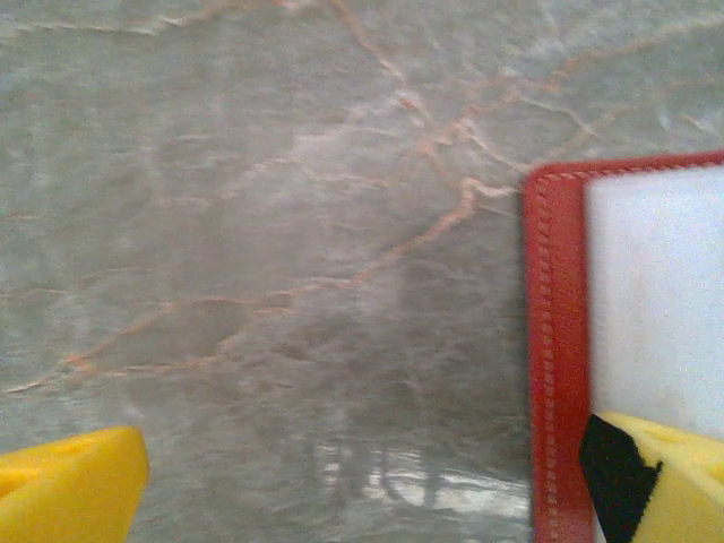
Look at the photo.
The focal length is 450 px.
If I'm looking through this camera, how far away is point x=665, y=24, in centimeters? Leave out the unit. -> 10.1
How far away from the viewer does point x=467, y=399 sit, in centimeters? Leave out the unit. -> 11.3
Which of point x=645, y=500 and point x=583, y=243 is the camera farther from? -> point x=583, y=243
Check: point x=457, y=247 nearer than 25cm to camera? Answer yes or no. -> yes
